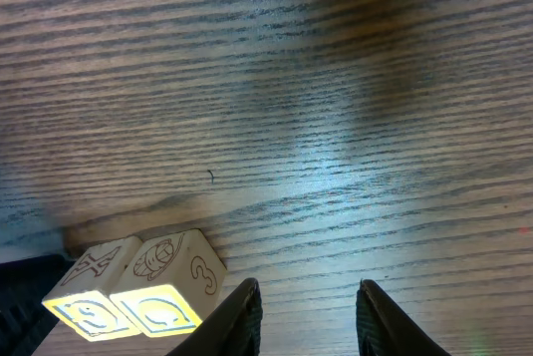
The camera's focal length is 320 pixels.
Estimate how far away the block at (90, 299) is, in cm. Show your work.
Real size ≈ 4.0 cm
Opposite edges: (90, 340), (91, 247)
Size in the image = √((91 − 90)² + (340 − 247)²) = 93 px
Distance from the camera = focal length × real size ÷ size in the image = 320 × 4.0 ÷ 93 = 13.8 cm
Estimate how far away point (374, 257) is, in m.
0.14
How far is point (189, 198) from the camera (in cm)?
13.4
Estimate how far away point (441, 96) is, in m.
0.10
